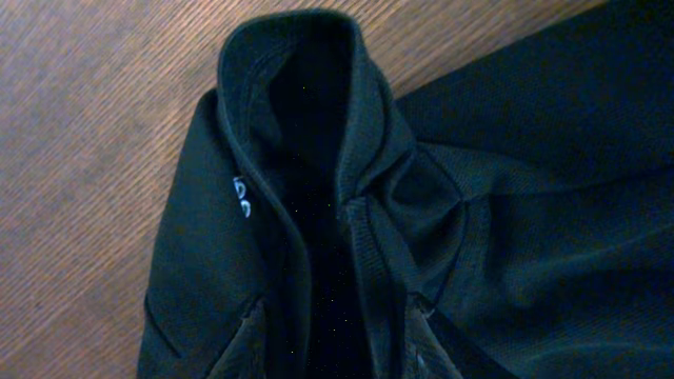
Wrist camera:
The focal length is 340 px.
With the spot at pixel (412, 299) set to zero depth, the spot at pixel (94, 254) sits at six centimetres.
The distance separating the spot at pixel (217, 136) and the spot at pixel (152, 105) is roughly four centimetres.
As for the spot at pixel (492, 293) and the spot at pixel (48, 284), the farther away is the spot at pixel (48, 284).
Seen from the camera, of the spot at pixel (217, 136) and the spot at pixel (152, 105) the further one is the spot at pixel (152, 105).
